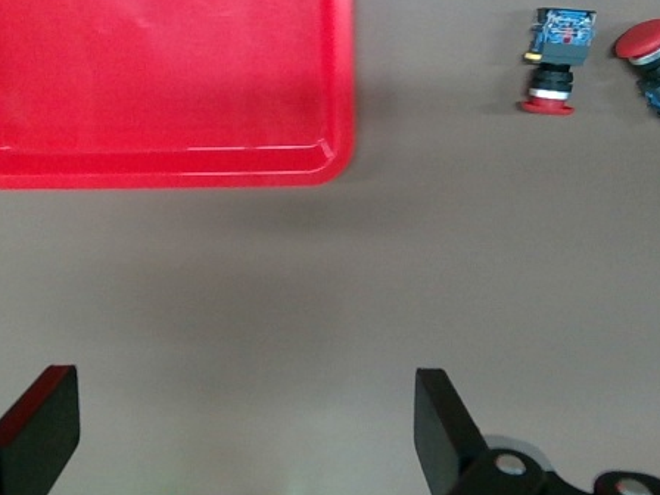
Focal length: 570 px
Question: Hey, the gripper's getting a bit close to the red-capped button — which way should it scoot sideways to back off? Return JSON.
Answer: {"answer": "left"}

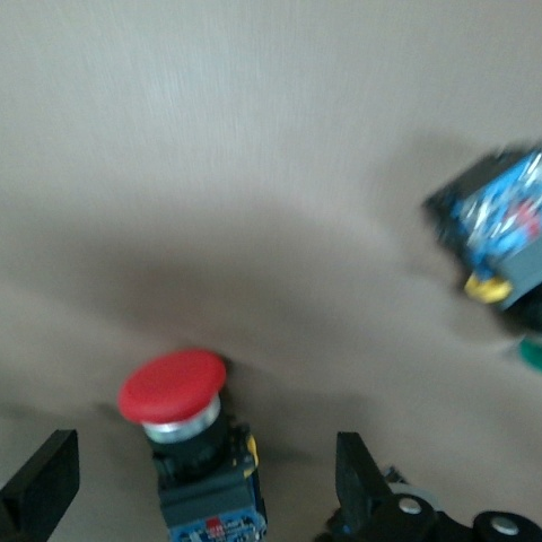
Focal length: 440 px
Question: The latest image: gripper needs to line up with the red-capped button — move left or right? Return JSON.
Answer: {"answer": "left"}

